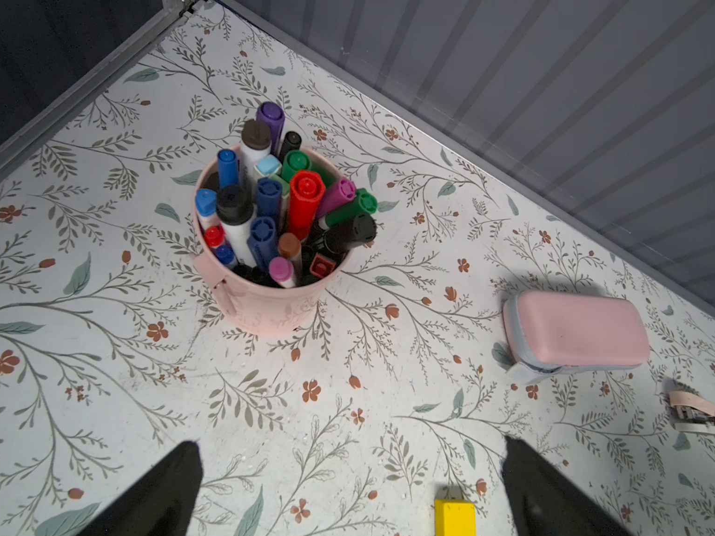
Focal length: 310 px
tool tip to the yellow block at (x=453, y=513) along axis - 7.9 centimeters
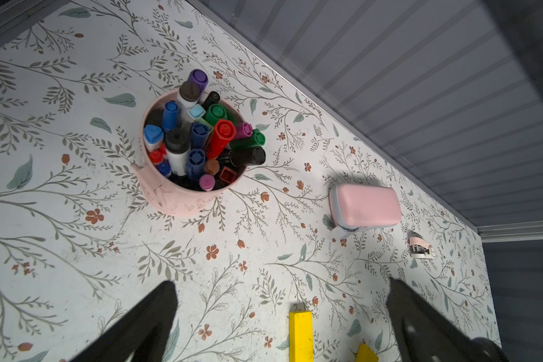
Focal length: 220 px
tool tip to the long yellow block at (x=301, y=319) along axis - 11.1 centimeters
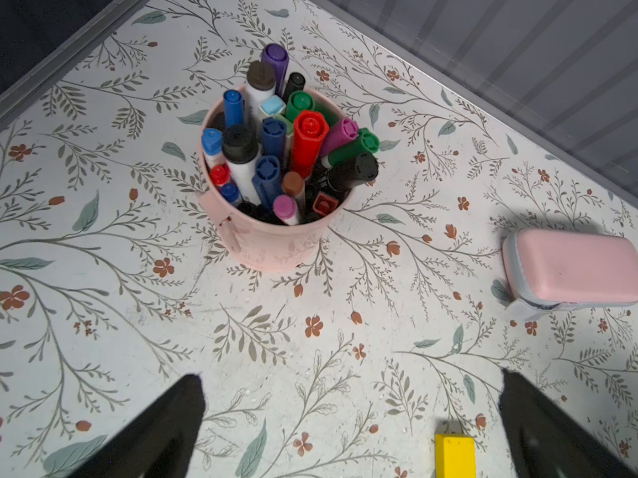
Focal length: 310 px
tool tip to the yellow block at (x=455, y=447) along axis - 7.8 centimeters
